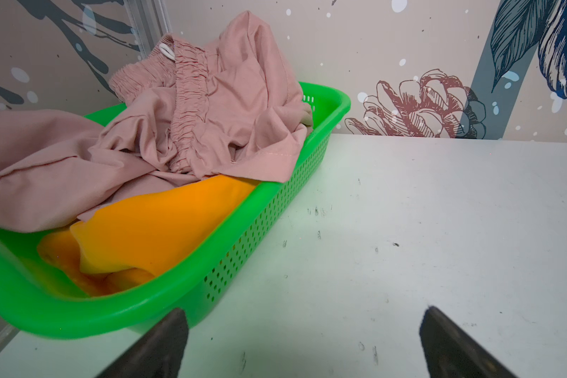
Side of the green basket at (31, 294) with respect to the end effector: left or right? Left.
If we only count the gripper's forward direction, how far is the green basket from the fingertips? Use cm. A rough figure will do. About 2 cm.
